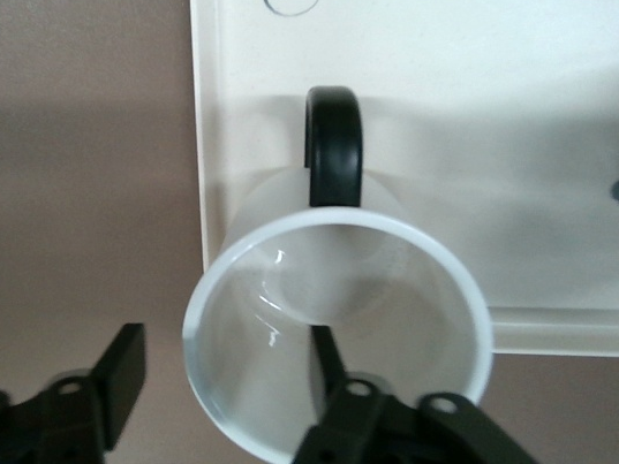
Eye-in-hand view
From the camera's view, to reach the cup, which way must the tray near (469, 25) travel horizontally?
left
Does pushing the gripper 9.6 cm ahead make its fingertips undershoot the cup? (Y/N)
N
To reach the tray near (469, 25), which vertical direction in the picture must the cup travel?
up
